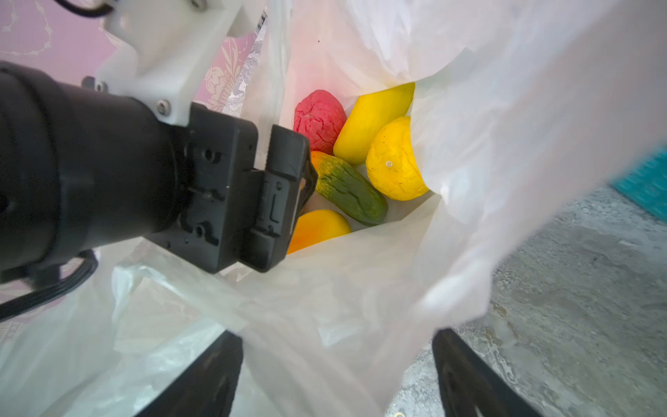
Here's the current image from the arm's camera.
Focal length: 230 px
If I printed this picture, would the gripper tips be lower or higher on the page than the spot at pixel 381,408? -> higher
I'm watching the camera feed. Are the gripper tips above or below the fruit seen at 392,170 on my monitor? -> below
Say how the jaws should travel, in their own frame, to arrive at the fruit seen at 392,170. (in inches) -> right by 2.0 inches; up by 0.9 inches; forward by 4.9 inches
